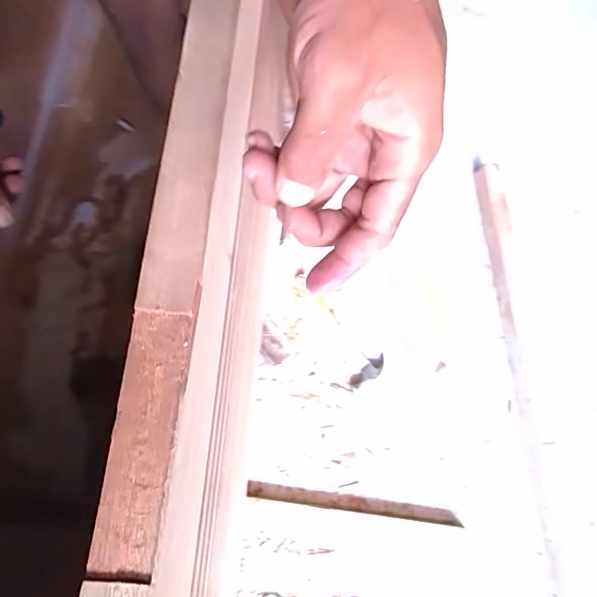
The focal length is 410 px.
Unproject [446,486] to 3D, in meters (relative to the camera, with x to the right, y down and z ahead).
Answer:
(0.272, 0.346, 0.759)

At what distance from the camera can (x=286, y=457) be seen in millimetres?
768

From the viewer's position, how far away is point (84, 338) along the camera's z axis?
2.641ft

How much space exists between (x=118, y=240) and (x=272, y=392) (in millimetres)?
449

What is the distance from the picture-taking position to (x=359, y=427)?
2.608 feet

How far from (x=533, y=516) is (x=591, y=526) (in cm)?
10.9

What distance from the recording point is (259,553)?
0.714m

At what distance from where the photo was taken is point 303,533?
72.7cm

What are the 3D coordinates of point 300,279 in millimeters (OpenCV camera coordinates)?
(4, -40, 863)

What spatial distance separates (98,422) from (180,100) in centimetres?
66.4

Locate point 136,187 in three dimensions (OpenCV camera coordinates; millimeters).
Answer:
(-356, -243, 904)

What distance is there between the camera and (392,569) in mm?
735

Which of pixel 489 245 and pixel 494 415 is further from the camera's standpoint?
pixel 489 245

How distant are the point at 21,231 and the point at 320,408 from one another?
0.724m

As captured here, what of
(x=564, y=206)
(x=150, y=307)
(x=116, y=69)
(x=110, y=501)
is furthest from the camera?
(x=564, y=206)

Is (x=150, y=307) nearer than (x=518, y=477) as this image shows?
Yes

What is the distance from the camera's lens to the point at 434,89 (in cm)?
17.1

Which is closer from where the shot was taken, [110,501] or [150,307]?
[110,501]

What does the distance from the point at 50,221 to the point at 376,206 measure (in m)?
0.896

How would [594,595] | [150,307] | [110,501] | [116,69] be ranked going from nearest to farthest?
[110,501], [150,307], [594,595], [116,69]

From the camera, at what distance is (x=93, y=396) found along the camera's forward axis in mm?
765

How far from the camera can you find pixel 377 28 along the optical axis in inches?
6.04

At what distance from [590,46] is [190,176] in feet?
4.978
